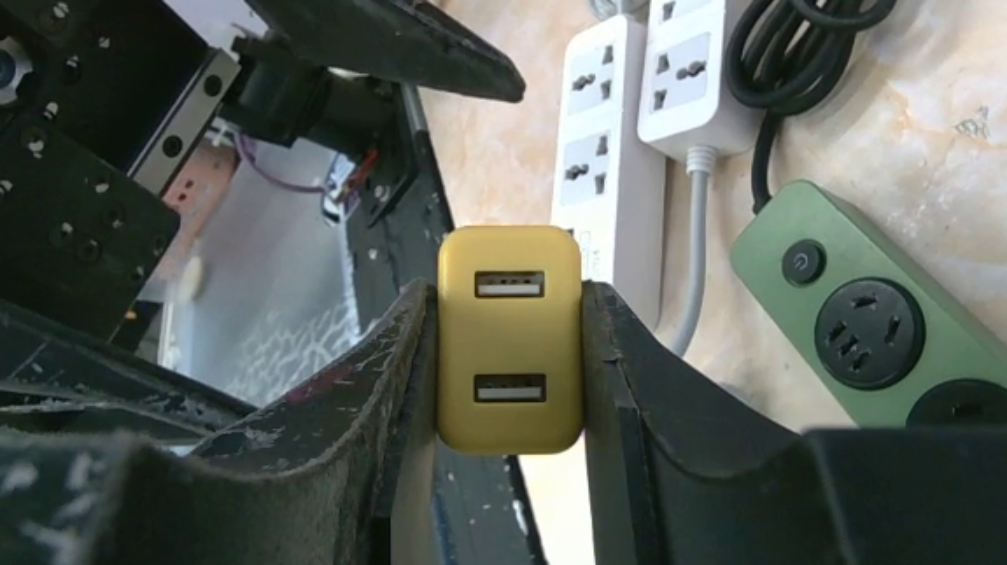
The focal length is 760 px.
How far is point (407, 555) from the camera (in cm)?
9.0
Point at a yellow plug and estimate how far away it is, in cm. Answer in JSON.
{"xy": [507, 265], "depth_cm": 13.3}
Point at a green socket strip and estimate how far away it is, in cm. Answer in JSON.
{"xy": [904, 355], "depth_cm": 23.0}
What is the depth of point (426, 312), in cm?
12.6
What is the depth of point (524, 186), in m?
0.477
